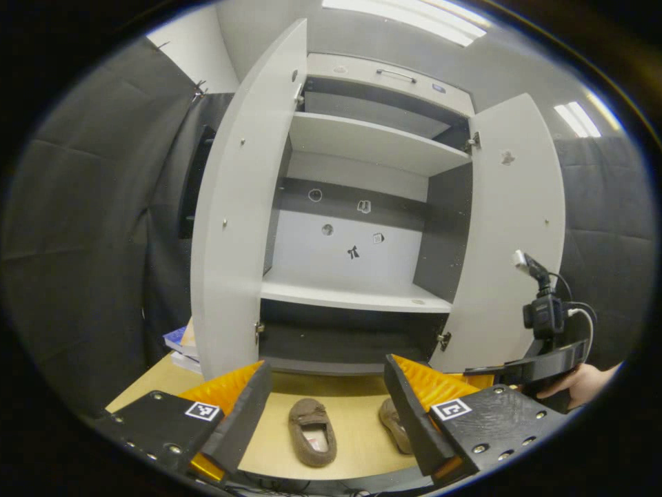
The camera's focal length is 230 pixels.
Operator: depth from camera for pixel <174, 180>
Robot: 86.9 centimetres
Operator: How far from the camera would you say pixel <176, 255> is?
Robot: 90.1 centimetres
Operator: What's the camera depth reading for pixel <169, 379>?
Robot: 36.8 centimetres
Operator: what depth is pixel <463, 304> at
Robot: 43.9 centimetres
